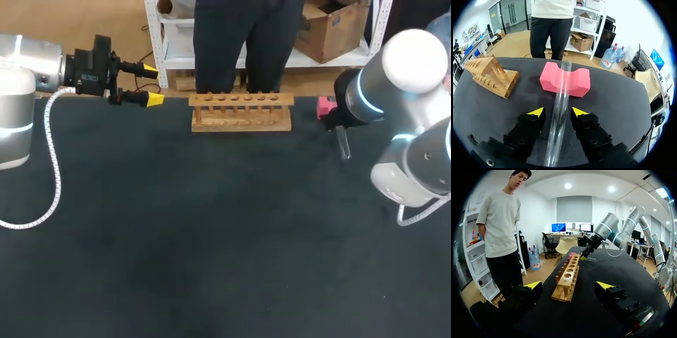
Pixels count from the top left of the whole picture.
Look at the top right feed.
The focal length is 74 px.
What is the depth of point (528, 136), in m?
0.05
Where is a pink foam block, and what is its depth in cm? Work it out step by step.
Pixel: (574, 82)
Opposite edges: (540, 75), (590, 84)
Apparent span = sqrt((590 - 540)^2 + (84 - 75)^2) = 51 px
Real span ≈ 8.2 cm
Distance = focal length * real span / apparent span = 74 * 8.2 / 51 = 11.9 cm
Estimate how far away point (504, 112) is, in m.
0.11
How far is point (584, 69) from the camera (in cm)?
12.4
